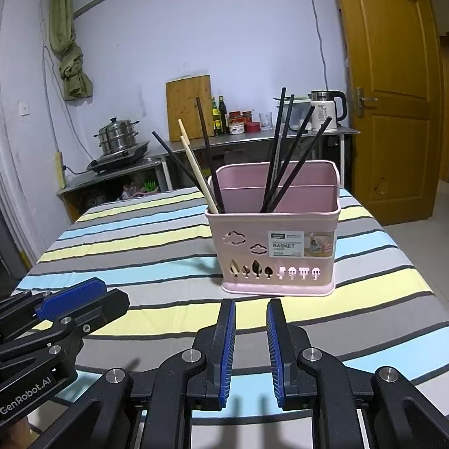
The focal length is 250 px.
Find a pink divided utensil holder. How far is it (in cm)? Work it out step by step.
Location: (281, 252)
Edges: (210, 228), (336, 228)
Apparent size = 336 - 210 = 126 px
Physical size ≈ 13.7 cm
Distance from the camera = focal length · physical size / apparent size = 250 · 13.7 / 126 = 27.2 cm
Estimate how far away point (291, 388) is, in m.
0.067
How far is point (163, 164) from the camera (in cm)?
126.3
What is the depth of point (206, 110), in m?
1.466
